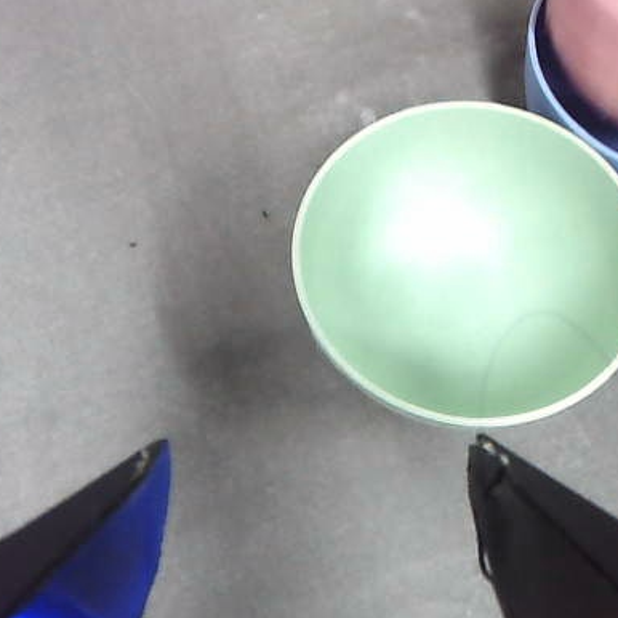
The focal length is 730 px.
Q1. For the green bowl seen at (471, 248), what's the left/right correction for the gripper in millimeters? Roughly is fine.
A1. Right by 77 mm

Q2. Estimate how much forward motion is left before the fingertips draw level with the green bowl seen at (471, 248). Report lengths in millimeters. Roughly is fine.
A2. 263 mm

